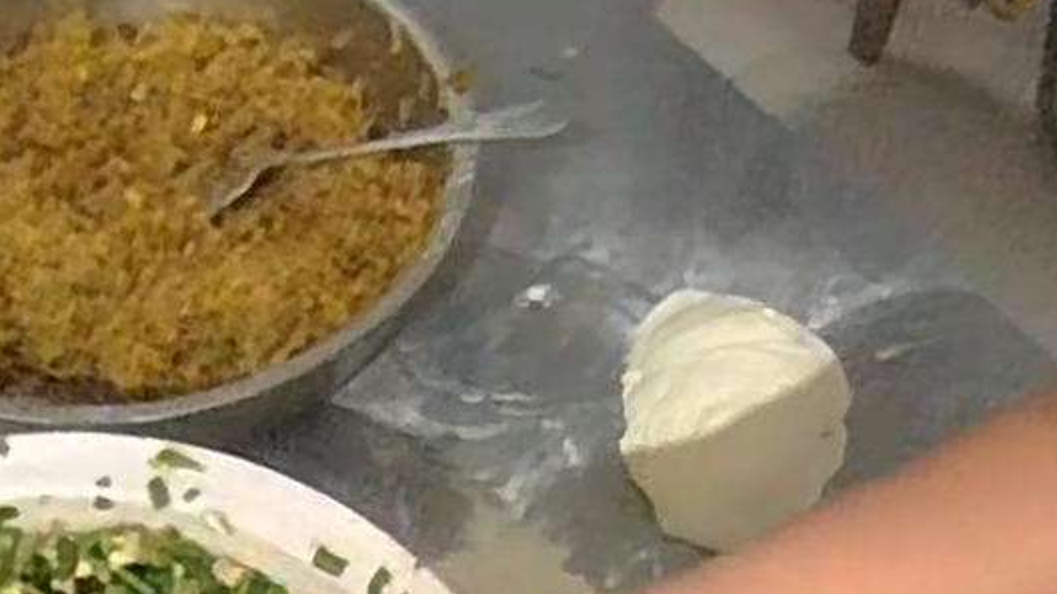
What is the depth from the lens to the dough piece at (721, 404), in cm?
65.2
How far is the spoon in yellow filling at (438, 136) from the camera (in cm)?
65.7
